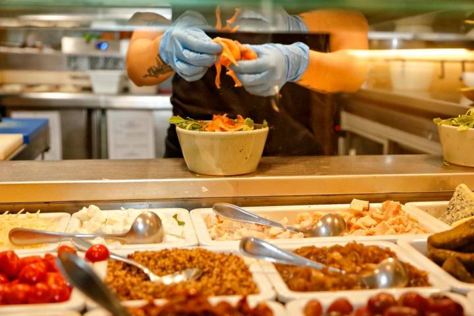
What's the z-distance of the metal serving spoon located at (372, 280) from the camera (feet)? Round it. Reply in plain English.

The metal serving spoon located at (372, 280) lies at roughly 4 ft from the camera.

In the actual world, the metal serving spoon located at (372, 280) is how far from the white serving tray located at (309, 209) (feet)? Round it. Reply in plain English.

The distance separating the metal serving spoon located at (372, 280) and the white serving tray located at (309, 209) is roughly 1 ft.

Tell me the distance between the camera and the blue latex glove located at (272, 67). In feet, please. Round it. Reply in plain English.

Seen from the camera, the blue latex glove located at (272, 67) lies at a depth of 5 ft.

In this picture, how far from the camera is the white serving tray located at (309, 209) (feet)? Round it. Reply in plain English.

In camera coordinates, the white serving tray located at (309, 209) has a depth of 5 ft.

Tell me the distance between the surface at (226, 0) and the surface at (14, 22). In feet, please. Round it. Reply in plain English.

Going straight from the surface at (226, 0) to the surface at (14, 22) covers 1 ft.

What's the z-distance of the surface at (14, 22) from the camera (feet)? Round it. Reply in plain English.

The camera is separated from the surface at (14, 22) by 4 ft.

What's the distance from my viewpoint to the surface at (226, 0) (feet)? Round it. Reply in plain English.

The surface at (226, 0) lies at roughly 4 ft from the camera.

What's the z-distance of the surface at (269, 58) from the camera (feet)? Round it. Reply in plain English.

Seen from the camera, the surface at (269, 58) lies at a depth of 5 ft.

